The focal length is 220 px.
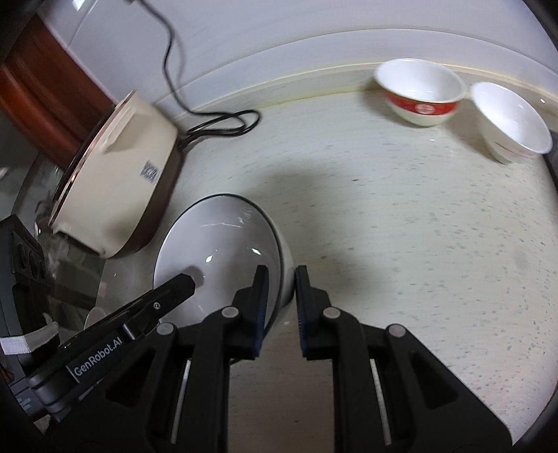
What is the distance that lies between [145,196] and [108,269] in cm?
20.5

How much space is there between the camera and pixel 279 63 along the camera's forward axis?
26.0cm

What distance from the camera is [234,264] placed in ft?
0.537

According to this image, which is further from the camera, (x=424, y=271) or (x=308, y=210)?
(x=308, y=210)

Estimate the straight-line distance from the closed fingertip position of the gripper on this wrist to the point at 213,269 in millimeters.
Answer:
68

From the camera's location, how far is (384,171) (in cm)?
18.8

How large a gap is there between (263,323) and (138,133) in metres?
0.305

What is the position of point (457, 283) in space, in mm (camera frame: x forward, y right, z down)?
(120, 139, 49)

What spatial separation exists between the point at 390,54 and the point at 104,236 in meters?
0.466

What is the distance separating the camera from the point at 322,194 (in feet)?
0.669

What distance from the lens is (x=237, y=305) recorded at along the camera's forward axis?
3.25 inches

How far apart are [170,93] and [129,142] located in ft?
0.547

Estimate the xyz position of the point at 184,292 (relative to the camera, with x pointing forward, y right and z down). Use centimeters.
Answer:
(14.2, -7.2, 5.3)

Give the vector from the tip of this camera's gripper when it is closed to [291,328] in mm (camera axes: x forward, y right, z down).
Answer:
(28, 8, 50)

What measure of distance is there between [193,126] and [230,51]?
0.179 m

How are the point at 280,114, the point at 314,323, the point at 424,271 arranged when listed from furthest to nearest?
the point at 280,114, the point at 424,271, the point at 314,323

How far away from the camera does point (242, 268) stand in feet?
0.527

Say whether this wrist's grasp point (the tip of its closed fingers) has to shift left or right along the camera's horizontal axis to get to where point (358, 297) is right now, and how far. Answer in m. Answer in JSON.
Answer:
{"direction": "right", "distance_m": 0.059}

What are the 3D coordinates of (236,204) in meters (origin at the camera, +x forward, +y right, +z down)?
(0.139, -0.029, -0.012)

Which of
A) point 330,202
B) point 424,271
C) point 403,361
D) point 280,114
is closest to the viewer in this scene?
point 403,361

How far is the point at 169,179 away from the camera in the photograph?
0.301 m

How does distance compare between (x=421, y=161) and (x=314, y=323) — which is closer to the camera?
(x=314, y=323)

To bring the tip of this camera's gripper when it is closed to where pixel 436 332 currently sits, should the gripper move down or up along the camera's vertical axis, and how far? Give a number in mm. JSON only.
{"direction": "down", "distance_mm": 47}

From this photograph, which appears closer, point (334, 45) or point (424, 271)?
point (424, 271)

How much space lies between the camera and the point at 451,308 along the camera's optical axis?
0.373 ft

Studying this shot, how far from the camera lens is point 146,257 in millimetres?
265

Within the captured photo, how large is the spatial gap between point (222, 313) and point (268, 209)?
6.03 inches
